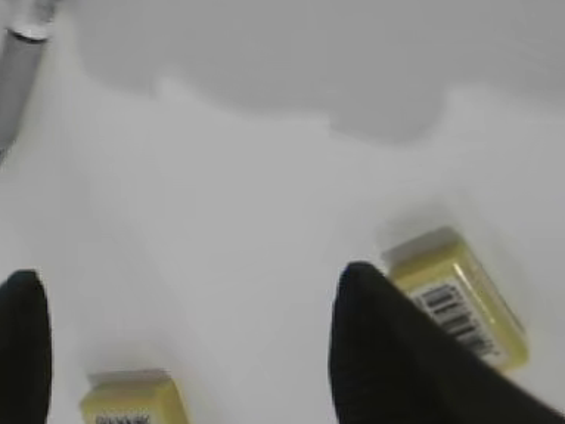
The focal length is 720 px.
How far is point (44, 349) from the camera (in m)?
0.116
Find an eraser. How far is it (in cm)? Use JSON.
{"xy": [134, 414], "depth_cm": 23.1}
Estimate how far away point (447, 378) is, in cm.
8.4
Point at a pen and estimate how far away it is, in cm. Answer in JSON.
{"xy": [31, 34], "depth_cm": 21.4}
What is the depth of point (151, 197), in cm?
21.6
